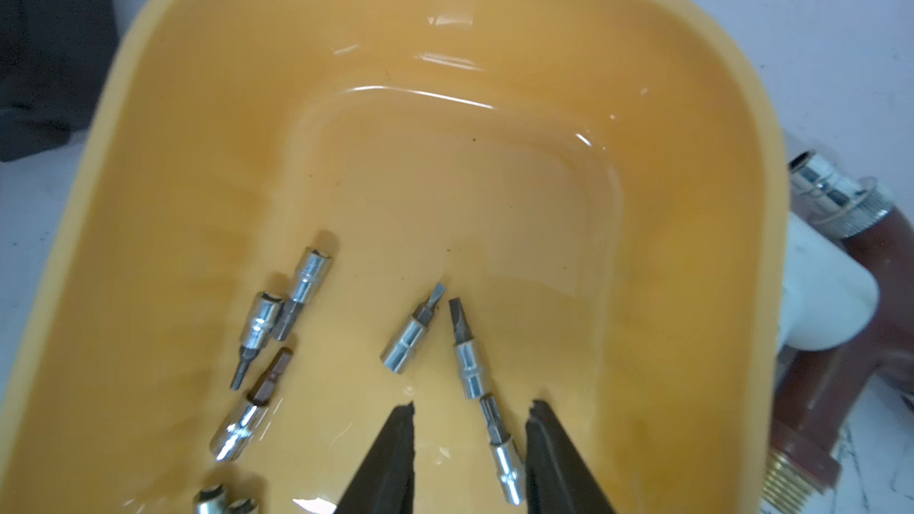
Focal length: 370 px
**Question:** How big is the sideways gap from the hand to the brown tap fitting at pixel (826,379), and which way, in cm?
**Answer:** 11.9 cm right

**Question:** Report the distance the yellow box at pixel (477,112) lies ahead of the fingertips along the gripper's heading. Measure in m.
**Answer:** about 0.088 m

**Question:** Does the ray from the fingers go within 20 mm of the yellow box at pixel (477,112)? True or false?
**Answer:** false

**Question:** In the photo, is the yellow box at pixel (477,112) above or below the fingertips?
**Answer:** above

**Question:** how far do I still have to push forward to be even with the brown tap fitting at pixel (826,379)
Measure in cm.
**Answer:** about 2.5 cm

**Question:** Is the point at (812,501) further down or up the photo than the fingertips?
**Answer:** down

